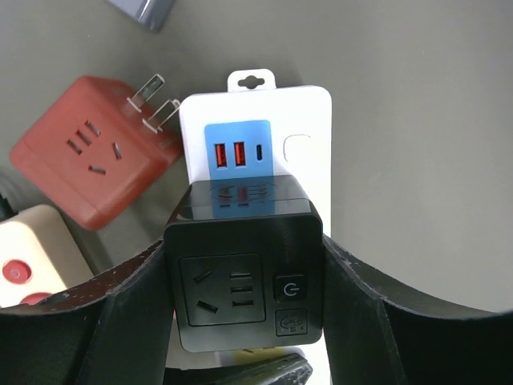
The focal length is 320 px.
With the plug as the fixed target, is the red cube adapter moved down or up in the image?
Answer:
Down.
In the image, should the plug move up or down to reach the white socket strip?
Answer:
Up.
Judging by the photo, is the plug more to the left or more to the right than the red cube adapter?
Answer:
Right.
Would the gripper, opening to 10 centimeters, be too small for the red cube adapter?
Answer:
No.
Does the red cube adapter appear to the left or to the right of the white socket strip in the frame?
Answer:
Left.
